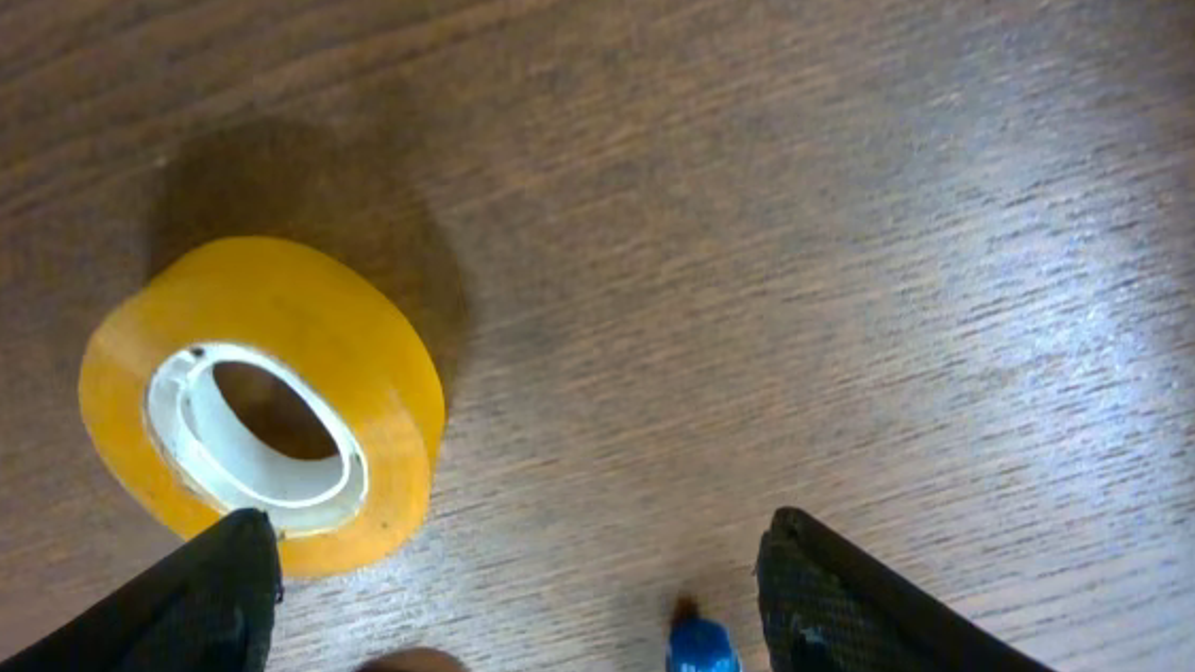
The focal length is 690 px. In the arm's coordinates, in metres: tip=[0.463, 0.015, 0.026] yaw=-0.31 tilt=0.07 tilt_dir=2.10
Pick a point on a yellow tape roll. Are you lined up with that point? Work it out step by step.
Yellow tape roll: pixel (260, 402)
Spot straight below the gripper: (531, 408)
Offset right in the picture ~ -0.051 m
Offset up in the picture ~ 0.001 m
Picture right, in the arm's axes = (cos(yaw), sin(yaw)) = (cos(-0.31), sin(-0.31)) = (0.952, -0.305)
Picture up, in the arm's axes = (-sin(yaw), cos(yaw)) = (0.305, 0.952)
Move = offset right * picture right + offset up * picture up = -0.051 * (0.952, -0.305) + 0.001 * (0.305, 0.952) = (-0.048, 0.017) m
New position = tip + move = (0.463, 0.015) + (-0.048, 0.017) = (0.415, 0.032) m
Distance to move = sqrt((-0.048)**2 + 0.017**2) = 0.051 m
Lined up (within 0.02 m)? 0.051 >= 0.02, so no
